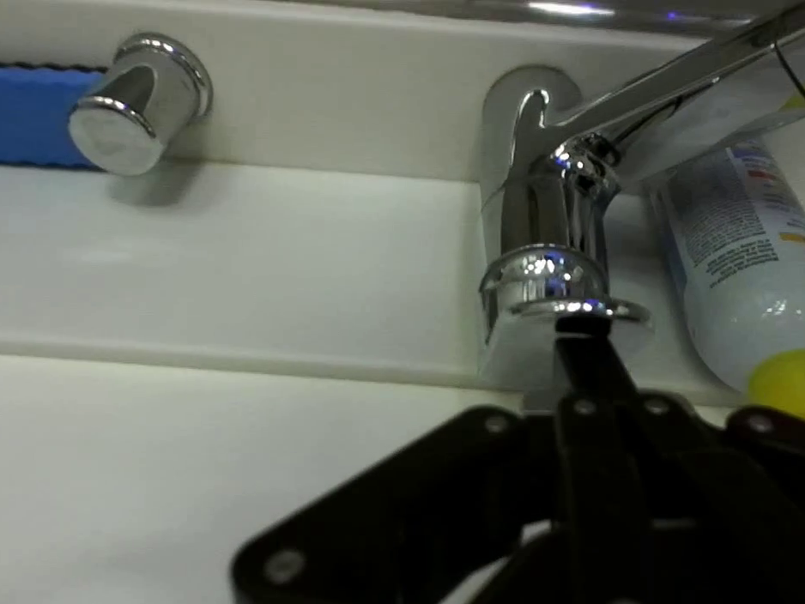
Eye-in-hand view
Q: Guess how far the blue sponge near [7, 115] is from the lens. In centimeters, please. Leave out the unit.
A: 35.3
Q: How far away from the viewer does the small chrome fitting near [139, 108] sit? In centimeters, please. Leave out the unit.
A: 31.0
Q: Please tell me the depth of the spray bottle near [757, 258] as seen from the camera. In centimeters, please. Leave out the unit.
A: 25.9
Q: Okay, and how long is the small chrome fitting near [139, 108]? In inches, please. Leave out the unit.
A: 3.2
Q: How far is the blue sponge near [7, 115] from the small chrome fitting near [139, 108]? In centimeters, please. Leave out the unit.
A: 10.6
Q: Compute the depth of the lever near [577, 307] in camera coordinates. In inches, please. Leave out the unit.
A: 8.7
